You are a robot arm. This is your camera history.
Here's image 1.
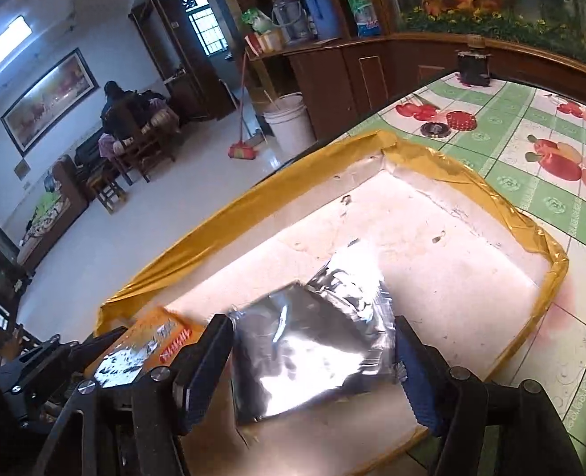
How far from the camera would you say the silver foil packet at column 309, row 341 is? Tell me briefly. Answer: About 10.9 cm.
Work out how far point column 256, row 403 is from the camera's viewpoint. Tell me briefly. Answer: 9.9 cm from the camera.
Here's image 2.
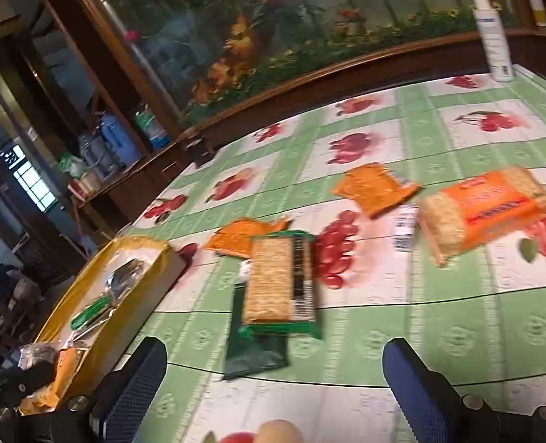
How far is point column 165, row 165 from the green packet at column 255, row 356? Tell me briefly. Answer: Just about 151.6 cm.
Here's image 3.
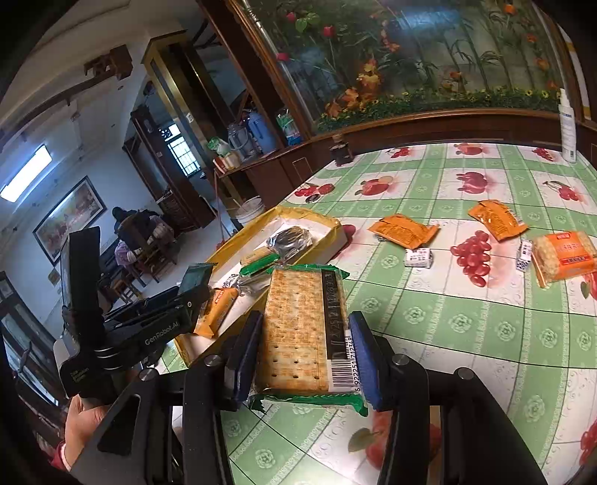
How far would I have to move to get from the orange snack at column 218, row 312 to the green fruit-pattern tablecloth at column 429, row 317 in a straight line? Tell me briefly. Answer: Straight line: 27.8 cm.
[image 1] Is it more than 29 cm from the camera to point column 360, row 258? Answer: no
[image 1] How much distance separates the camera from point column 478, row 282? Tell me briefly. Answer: Maybe 14.1 cm.
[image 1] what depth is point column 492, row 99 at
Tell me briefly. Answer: I'd estimate 28.8 cm.
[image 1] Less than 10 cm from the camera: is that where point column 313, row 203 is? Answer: no
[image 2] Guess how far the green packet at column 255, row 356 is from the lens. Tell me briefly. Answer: Estimated at 19.4 cm.
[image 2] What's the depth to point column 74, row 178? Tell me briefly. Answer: Its depth is about 180.4 cm.
